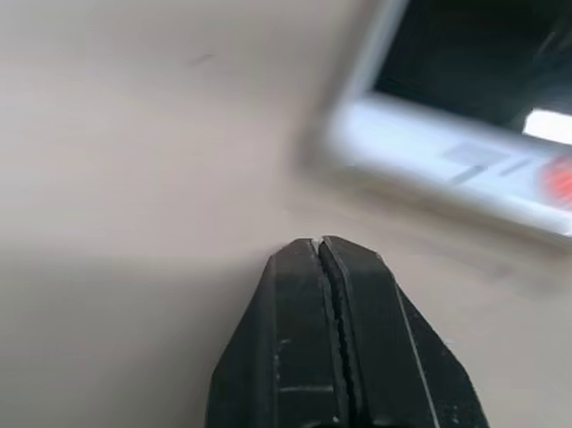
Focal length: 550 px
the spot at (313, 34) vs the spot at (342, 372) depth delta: 63 mm
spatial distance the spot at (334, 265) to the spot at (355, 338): 14 mm
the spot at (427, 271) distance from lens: 99 mm
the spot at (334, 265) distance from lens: 77 mm
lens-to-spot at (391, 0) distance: 126 mm
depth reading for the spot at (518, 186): 102 mm
